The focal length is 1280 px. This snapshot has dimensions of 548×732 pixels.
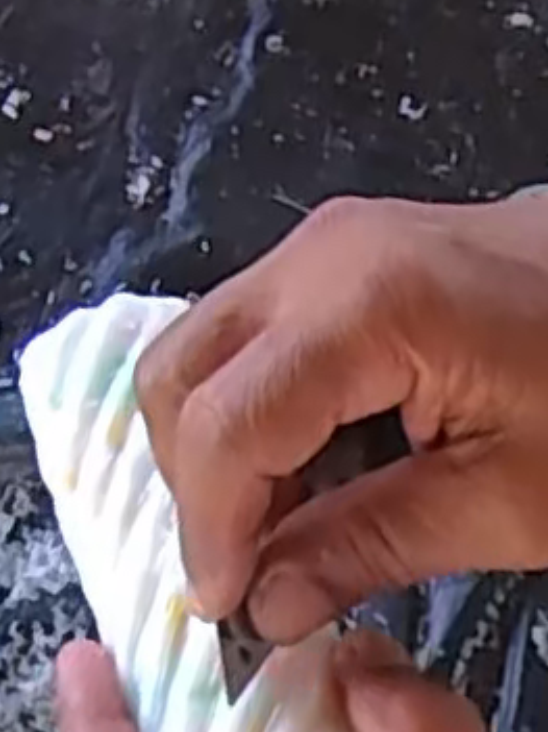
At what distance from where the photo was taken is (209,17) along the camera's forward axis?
593 millimetres

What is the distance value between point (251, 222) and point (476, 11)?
15.0 centimetres

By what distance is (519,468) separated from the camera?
0.25 m

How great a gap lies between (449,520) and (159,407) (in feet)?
0.20

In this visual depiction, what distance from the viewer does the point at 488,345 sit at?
24.5 centimetres

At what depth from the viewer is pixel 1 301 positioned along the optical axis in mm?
554

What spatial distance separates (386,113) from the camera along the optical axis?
22.88 inches

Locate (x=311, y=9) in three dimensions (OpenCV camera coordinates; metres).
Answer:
(0.018, -0.167, 0.591)

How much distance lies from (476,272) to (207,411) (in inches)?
2.26

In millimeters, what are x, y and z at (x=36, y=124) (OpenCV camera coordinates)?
(-110, -111, 580)

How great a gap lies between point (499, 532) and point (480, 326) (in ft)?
0.13

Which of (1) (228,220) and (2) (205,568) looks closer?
(2) (205,568)

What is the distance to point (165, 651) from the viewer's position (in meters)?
0.28

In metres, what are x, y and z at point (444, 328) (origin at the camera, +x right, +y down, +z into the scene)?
(0.032, -0.007, 0.242)

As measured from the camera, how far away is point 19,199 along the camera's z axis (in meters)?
0.57

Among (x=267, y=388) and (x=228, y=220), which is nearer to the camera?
(x=267, y=388)

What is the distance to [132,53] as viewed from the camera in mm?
589

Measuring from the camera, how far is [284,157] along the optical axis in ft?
1.87

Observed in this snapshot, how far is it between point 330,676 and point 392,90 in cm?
36.3

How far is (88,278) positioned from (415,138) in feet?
0.53

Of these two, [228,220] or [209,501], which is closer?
[209,501]
